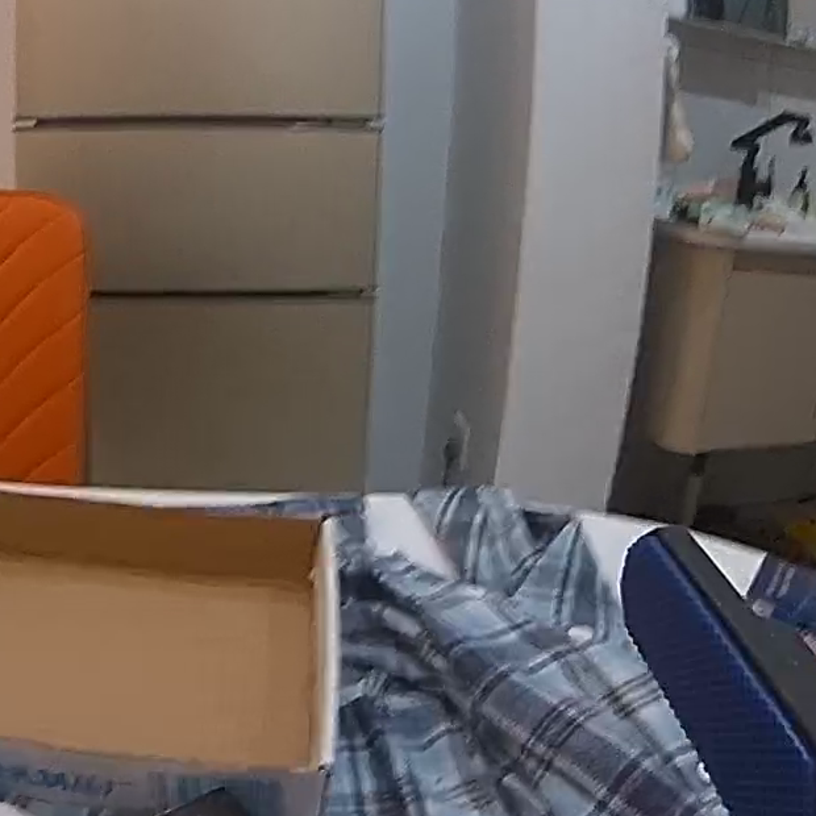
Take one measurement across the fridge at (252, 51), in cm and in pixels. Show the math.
Real span ≈ 50.1 cm
Endpoints: (17, 50), (381, 52)
Span in pixels = √((381 - 17)² + (52 - 50)²) = 364 px
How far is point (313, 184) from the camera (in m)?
1.11
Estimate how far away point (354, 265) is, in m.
1.15
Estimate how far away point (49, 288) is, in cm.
69.1
